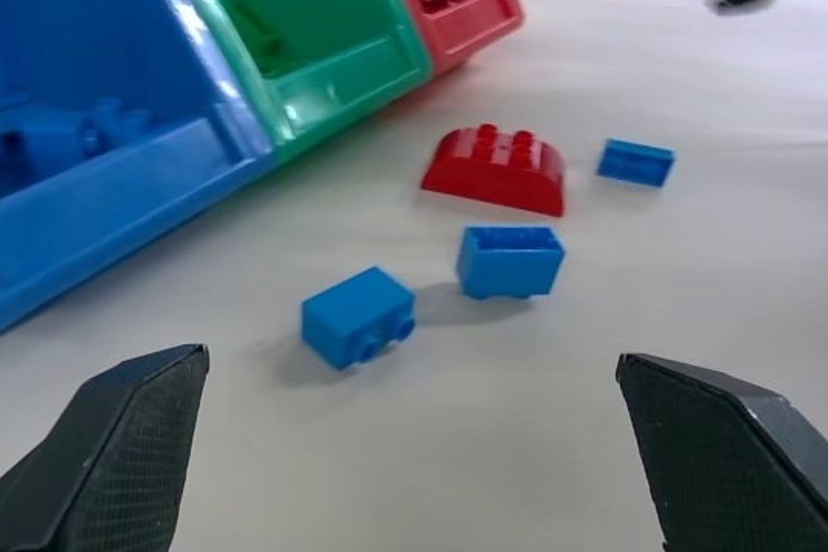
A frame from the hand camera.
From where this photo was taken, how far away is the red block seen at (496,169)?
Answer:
25.1 cm
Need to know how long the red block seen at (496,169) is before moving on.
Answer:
5.5 cm
